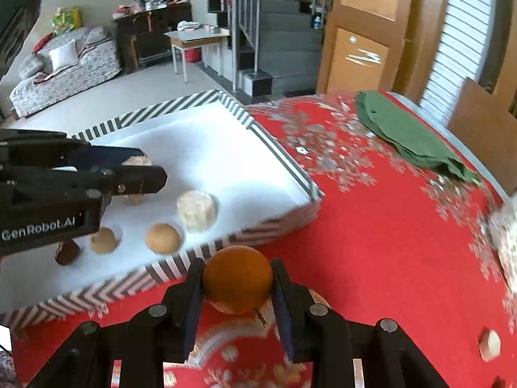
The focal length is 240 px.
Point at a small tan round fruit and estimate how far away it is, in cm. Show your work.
Position in the image: (163, 240)
Edges: (151, 250), (174, 227)
Span in the image = √((174 − 151)² + (250 − 227)²) = 33 px
Physical span ≈ 2.6 cm
Depth = focal length × physical span ÷ span in the image = 240 × 2.6 ÷ 33 = 18.9 cm
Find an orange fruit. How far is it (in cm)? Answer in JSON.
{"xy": [238, 277], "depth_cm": 10.0}
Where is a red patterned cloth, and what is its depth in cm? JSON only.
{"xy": [398, 244], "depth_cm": 19.4}
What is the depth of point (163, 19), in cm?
223.1
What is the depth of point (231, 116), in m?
0.295
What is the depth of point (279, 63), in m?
1.958
